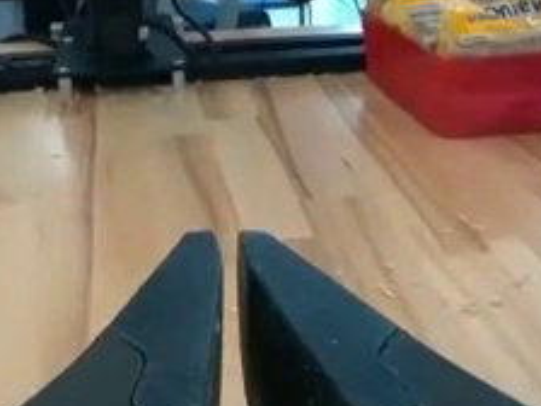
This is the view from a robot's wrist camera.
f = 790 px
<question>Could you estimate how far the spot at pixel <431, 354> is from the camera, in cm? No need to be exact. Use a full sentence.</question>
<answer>The z-distance from the camera to the spot at pixel <431, 354> is 7 cm.</answer>
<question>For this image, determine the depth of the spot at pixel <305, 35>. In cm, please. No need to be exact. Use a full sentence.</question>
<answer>The spot at pixel <305, 35> is at a depth of 81 cm.</answer>
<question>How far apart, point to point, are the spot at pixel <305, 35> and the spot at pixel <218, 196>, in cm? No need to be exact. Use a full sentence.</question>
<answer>A straight line from the spot at pixel <305, 35> to the spot at pixel <218, 196> would be 34 cm long.</answer>
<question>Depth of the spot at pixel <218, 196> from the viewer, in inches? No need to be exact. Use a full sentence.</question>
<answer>The z-distance from the camera to the spot at pixel <218, 196> is 21 in.</answer>
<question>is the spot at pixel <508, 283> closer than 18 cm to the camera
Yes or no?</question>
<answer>No.</answer>
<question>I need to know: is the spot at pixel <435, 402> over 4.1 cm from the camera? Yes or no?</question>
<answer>Yes.</answer>
